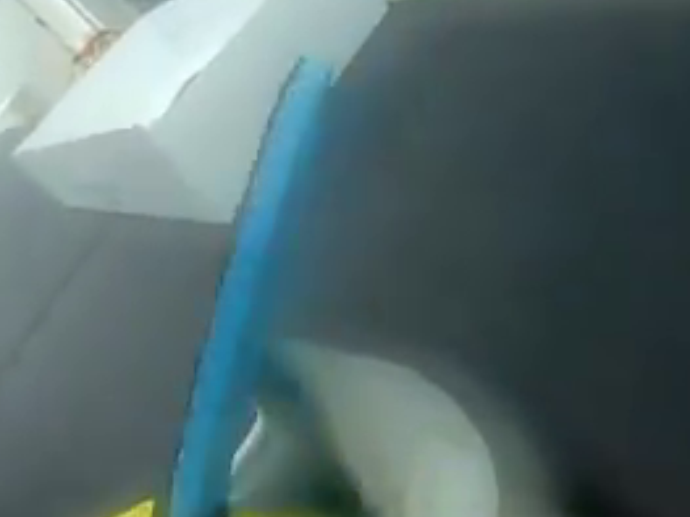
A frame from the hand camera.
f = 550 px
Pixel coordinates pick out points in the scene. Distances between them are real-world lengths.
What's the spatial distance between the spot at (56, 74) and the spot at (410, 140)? 187.4 in
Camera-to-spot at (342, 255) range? 12.7 in
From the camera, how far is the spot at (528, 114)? 12.5 in
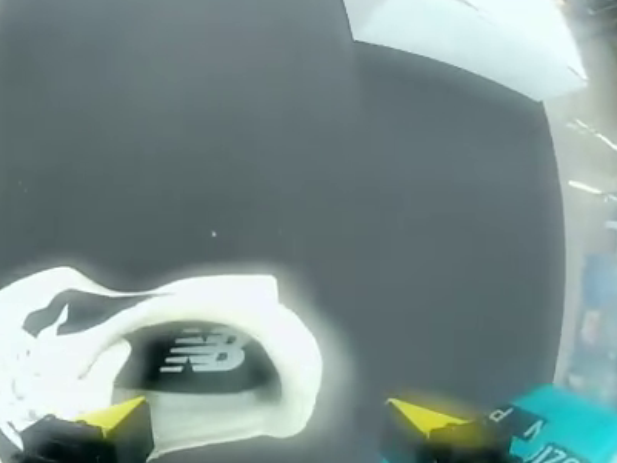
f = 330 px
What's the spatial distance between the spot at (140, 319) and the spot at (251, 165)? 5.6 in
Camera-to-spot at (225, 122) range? 9.1 in
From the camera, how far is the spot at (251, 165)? 9.3 in
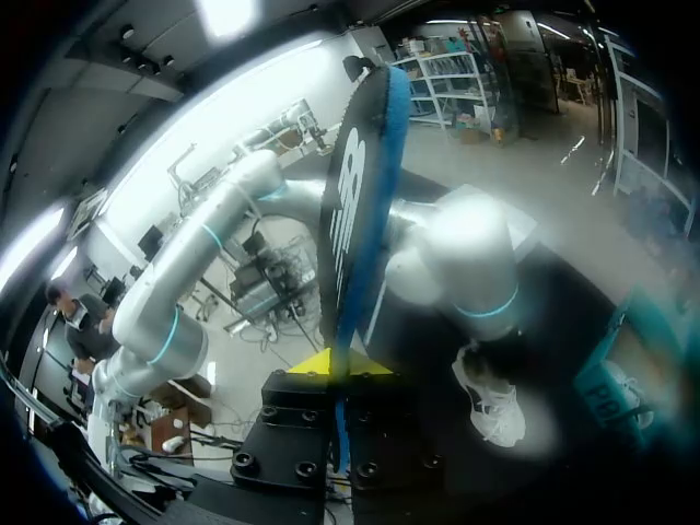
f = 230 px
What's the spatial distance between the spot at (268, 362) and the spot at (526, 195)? 114.0 in
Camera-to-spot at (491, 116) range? 91.8 in
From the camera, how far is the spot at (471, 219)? 7.8 in
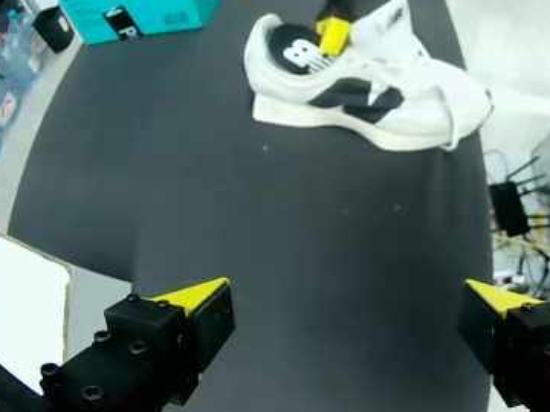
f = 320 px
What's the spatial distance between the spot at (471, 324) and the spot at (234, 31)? 19.3 in
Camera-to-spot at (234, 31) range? 17.7 in
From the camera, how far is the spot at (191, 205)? 14.3 in
